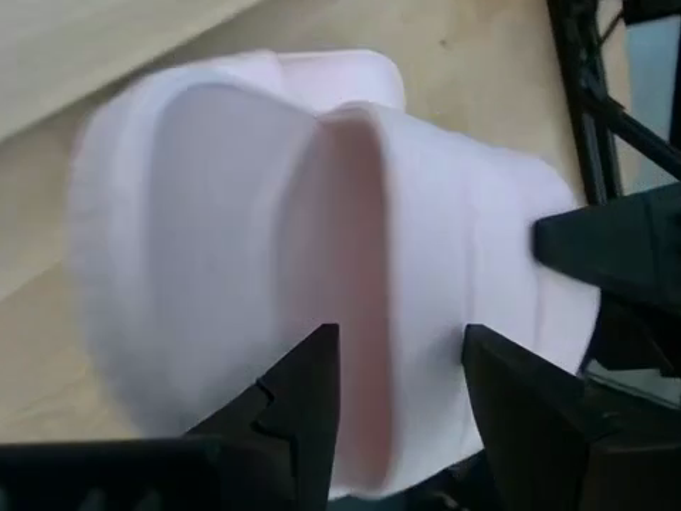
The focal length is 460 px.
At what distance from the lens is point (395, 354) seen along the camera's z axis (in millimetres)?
109

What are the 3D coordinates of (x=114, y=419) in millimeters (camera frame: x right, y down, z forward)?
(-161, 117, 331)

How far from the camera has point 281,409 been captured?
0.066 m

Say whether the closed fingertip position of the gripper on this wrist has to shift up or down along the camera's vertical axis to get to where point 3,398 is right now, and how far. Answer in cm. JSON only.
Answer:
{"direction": "down", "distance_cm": 6.8}

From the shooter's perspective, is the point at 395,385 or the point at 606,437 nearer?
the point at 606,437

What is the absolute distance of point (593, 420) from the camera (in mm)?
61

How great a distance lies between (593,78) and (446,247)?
59.3cm

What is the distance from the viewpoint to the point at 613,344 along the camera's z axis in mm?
159

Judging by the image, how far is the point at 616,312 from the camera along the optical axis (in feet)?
0.490

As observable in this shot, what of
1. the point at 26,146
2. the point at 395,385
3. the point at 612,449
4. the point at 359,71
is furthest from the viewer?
the point at 359,71

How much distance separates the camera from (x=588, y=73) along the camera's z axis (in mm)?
567

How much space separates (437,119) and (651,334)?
0.355 m

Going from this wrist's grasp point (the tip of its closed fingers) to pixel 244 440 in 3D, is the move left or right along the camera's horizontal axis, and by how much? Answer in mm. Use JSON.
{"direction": "left", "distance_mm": 27}

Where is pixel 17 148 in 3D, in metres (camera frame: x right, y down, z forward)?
(-0.186, -0.062, 0.272)

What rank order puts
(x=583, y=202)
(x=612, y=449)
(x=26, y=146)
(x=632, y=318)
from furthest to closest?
(x=583, y=202), (x=26, y=146), (x=632, y=318), (x=612, y=449)

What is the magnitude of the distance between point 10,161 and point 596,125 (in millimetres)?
656

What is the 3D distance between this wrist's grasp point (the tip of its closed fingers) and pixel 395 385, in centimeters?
1.1

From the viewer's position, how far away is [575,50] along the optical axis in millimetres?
550

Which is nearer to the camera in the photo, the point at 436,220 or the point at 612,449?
the point at 612,449

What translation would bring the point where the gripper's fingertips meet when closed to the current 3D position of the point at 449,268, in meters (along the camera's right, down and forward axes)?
(0.012, -0.017, 0.005)

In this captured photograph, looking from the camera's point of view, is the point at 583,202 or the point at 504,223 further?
the point at 583,202

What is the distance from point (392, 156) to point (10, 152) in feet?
0.853

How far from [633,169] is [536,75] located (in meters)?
0.307

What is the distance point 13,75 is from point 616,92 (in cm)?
71.1

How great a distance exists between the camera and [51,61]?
0.239 metres

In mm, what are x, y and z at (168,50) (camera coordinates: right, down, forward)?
(-102, -121, 276)

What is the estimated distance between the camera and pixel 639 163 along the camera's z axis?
2.400ft
